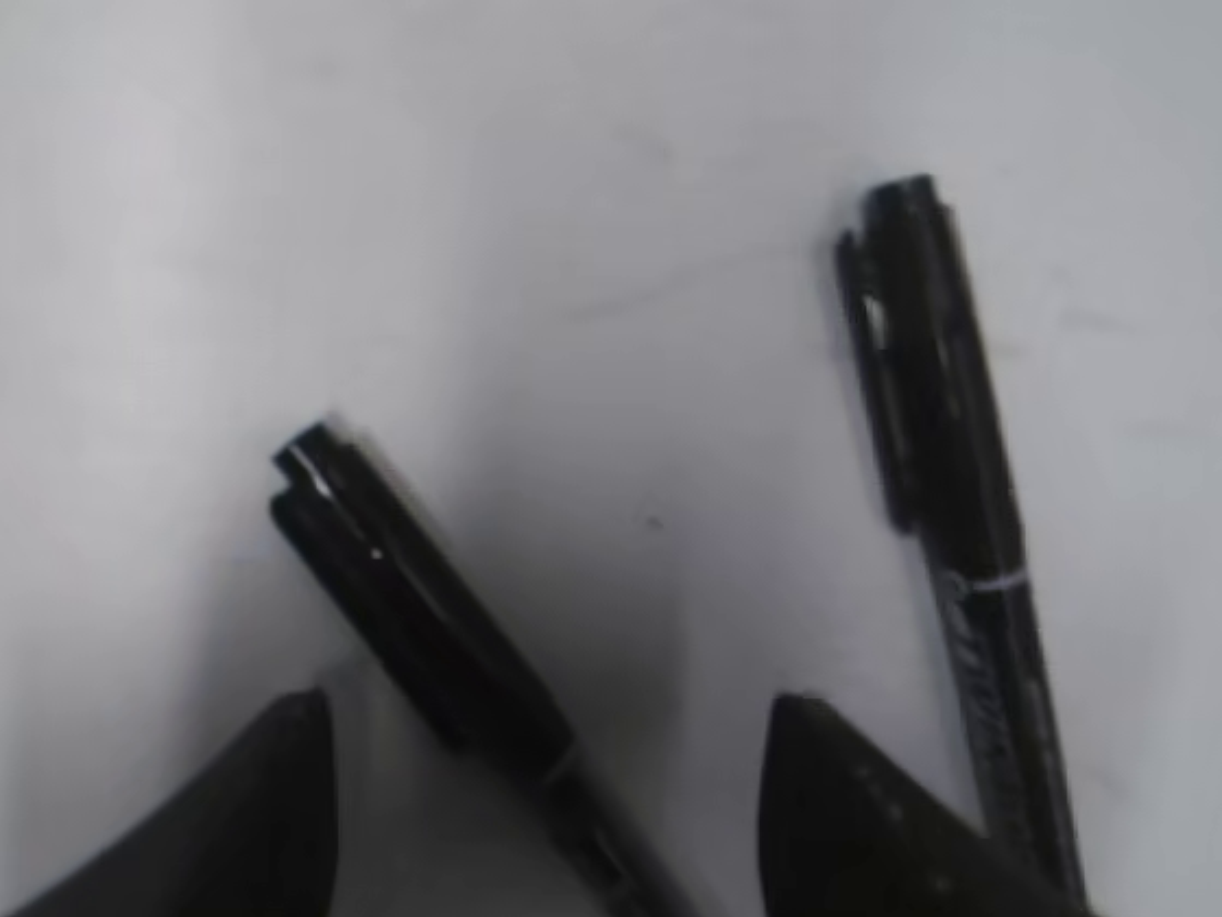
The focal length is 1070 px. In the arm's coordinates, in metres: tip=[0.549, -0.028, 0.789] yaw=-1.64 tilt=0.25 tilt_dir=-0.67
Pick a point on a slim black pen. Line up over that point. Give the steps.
Slim black pen: at (924, 370)
Going straight down, the gripper lands at: (526, 721)
Error right in the picture ≈ 0.048 m
Error up in the picture ≈ 0.044 m
Picture right, in the arm's axes = (cos(yaw), sin(yaw)) = (cos(-1.64), sin(-1.64)) = (-0.069, -0.998)
Picture up, in the arm's axes = (-sin(yaw), cos(yaw)) = (0.998, -0.069)
Move = error right · picture right + error up · picture up = 0.048 · (-0.069, -0.998) + 0.044 · (0.998, -0.069) = (0.041, -0.051) m
Target = tip + move = (0.549, -0.028) + (0.041, -0.051) = (0.590, -0.079) m
Distance to move = √(0.041² + (-0.051)²) = 0.065 m
Lined up before the move (within 0.02 m)? 0.065 ≥ 0.02, so no
